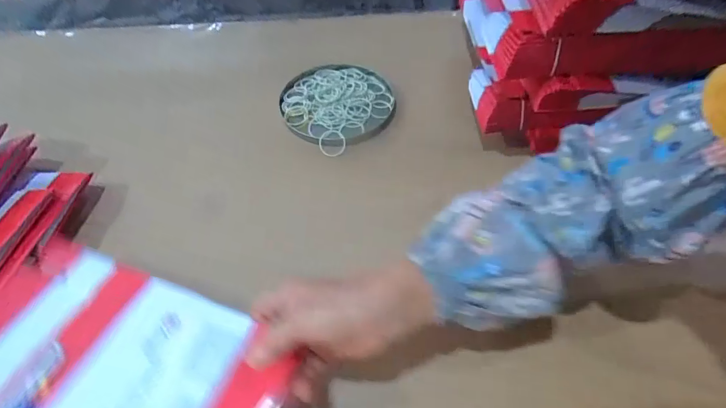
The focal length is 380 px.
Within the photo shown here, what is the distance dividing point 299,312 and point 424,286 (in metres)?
0.10

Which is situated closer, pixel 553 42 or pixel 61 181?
pixel 553 42

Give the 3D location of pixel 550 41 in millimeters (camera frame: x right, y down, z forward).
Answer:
(184, -160, 373)

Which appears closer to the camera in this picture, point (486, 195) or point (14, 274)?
point (486, 195)

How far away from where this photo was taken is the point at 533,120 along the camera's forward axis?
46.7 cm

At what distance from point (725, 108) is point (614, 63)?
20.0cm

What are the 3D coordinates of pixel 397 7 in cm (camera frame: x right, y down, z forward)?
(18.2, -103.8, 200.4)

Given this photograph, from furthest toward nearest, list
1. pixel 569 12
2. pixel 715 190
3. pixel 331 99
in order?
pixel 331 99
pixel 569 12
pixel 715 190

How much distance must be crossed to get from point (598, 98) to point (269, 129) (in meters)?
0.41

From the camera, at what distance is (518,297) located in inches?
11.76

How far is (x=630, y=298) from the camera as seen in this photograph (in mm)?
403

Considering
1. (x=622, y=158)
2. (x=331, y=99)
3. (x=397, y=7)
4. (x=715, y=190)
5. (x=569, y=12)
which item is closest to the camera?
(x=715, y=190)

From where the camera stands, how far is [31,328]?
1.085ft

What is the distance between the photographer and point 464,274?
0.943ft

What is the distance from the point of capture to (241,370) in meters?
0.29

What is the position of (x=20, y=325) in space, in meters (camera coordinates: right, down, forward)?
(-0.301, 0.107, 0.334)

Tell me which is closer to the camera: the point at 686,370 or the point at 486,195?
the point at 486,195

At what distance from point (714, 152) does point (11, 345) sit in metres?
0.54

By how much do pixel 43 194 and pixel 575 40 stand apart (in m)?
0.58

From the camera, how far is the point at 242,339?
0.31m

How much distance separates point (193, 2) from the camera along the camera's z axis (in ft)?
6.64

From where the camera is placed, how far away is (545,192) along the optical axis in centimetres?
30.9

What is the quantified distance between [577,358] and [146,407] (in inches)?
14.48
